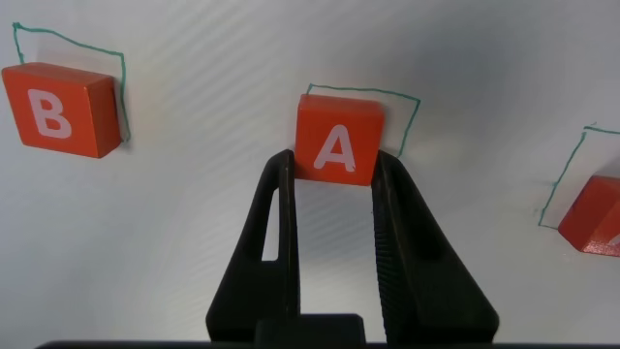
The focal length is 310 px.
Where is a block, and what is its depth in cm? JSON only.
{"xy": [61, 97], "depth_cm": 10.8}
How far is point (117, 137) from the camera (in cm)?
12.8
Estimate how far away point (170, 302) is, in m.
0.178
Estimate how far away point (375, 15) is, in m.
0.103
